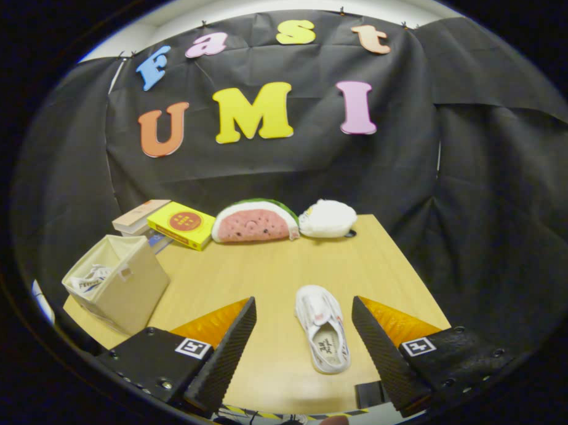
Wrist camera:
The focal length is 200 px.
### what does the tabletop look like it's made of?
it looks like light-coloured wood or a wood-look laminate.

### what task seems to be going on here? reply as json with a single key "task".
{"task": "probably picking up the shoe in front of the gripper, maybe to put it somewhere else"}

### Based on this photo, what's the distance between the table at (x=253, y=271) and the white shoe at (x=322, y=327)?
11.2 inches

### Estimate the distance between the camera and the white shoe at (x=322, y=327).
11.4 inches

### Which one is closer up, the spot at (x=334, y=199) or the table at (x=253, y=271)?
the table at (x=253, y=271)

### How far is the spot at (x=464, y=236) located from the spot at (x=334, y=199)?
26.2 inches

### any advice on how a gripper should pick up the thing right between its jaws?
line the jaws up with both sides and squeeze gently so it doesn't get crushed or slip.

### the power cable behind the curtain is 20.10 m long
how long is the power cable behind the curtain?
the power cable is 20.10 m long.

